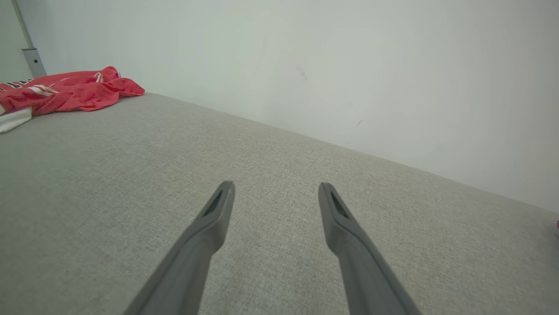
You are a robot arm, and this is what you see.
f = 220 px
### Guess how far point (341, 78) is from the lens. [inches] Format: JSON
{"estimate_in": 19.0}

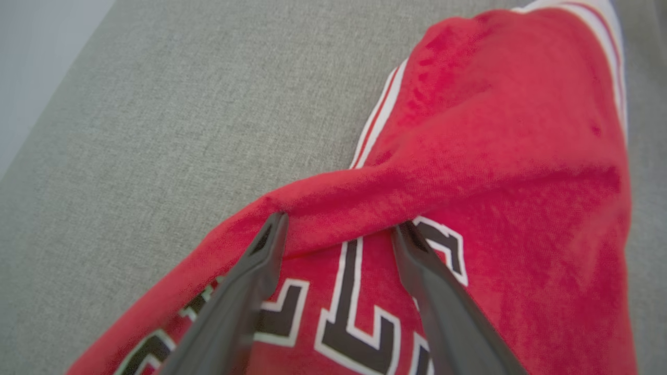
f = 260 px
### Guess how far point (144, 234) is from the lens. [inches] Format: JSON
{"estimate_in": 5.0}

